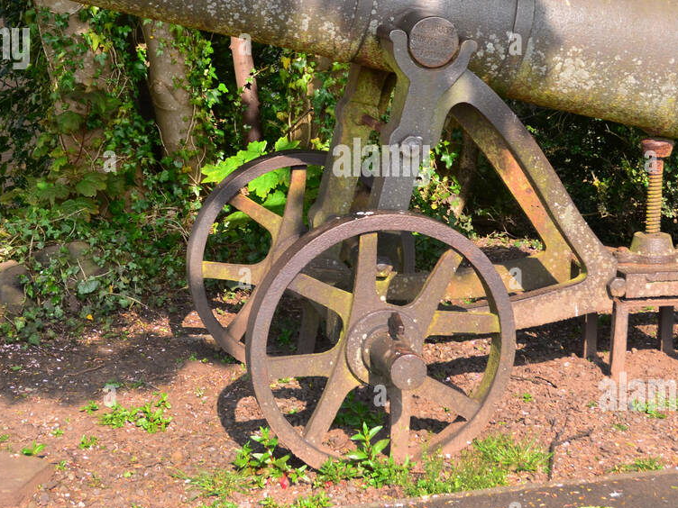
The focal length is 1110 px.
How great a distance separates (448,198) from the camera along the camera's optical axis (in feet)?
26.1

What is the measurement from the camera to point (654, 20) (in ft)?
16.2

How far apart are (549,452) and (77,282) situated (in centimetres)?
315

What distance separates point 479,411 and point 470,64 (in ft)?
4.88

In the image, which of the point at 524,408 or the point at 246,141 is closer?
the point at 524,408

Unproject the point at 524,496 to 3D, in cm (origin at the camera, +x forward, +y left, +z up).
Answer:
(438, -73, -95)

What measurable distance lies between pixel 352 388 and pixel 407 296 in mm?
716

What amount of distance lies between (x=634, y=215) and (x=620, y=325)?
2.81 m

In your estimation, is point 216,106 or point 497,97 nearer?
point 497,97

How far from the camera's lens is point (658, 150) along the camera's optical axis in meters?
5.26

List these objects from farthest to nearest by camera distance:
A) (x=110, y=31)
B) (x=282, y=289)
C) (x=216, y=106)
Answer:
1. (x=216, y=106)
2. (x=110, y=31)
3. (x=282, y=289)

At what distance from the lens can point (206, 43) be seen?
7457 mm

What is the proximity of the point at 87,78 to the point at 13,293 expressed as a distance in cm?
155

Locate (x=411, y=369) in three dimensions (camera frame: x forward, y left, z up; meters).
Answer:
(4.33, -0.28, -0.45)

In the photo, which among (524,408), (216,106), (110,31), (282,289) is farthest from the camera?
(216,106)

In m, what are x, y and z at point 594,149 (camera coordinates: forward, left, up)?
(8.00, -1.86, 0.76)

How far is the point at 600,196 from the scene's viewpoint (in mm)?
8016

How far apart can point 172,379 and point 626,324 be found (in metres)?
2.27

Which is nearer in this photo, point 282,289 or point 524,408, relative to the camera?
point 282,289

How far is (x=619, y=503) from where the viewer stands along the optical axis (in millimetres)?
4309

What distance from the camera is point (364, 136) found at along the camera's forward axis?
17.6ft

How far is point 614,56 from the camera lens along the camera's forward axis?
194 inches

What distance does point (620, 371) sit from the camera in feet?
18.0
